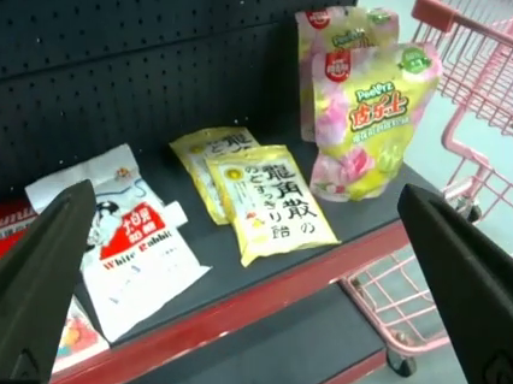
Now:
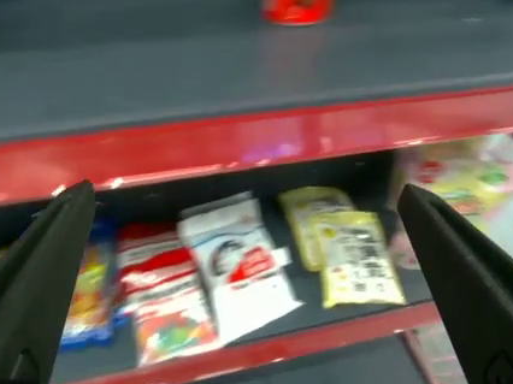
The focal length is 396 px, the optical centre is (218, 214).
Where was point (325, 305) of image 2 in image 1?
[244, 261]
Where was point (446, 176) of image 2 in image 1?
[359, 69]
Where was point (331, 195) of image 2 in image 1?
[234, 134]
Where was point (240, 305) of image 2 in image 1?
[123, 285]
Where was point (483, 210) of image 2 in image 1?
[406, 107]
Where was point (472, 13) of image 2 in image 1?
out of view
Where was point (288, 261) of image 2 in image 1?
[184, 220]
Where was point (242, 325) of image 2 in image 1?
[132, 313]
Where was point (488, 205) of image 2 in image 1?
[411, 100]
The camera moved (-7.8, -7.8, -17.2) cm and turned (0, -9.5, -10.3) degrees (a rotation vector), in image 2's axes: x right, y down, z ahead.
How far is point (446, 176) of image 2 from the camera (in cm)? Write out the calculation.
In image 1: (359, 69)
Lens distortion: small
Corrected for the turn = (359, 69) rotated by (0, 9.5, 10.3) degrees = (465, 93)
Shift in y = 93 - 176 = -83 px
Pixels from centre = 93 - 214 = -121 px
Depth = (focal length · move down - pixels from centre · move ahead) / shift = (396 · (-7.8) - (-121) · (-17.2)) / (-83) = (-3088.8 - 2081.2) / (-83) = -5170 / (-83) = 62.3 cm
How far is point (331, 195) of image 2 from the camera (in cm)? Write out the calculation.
In image 1: (234, 134)
Lens distortion: small
Corrected for the turn = (234, 134) rotated by (0, 9.5, 10.3) degrees = (315, 142)
Shift in y = 142 - 195 = -53 px
Pixels from centre = 142 - 214 = -72 px
Depth = (focal length · move down - pixels from centre · move ahead) / shift = (396 · (-7.8) - (-72) · (-17.2)) / (-53) = (-3088.8 - 1238.4) / (-53) = -4327.2 / (-53) = 81.6 cm
